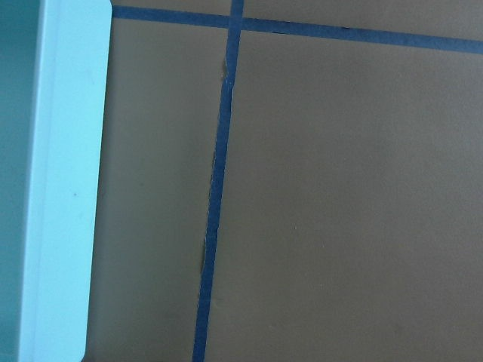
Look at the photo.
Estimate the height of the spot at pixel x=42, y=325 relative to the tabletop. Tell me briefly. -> Measured up from the tabletop, the spot at pixel x=42, y=325 is at 0.10 meters.
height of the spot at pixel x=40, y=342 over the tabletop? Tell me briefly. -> The spot at pixel x=40, y=342 is 0.10 meters above the tabletop.
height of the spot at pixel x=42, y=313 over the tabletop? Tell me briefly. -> Measured up from the tabletop, the spot at pixel x=42, y=313 is at 0.10 meters.
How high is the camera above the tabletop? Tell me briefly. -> The camera is 0.29 meters above the tabletop.
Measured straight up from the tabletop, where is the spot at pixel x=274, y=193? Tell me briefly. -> The spot at pixel x=274, y=193 is 0.00 meters above the tabletop.
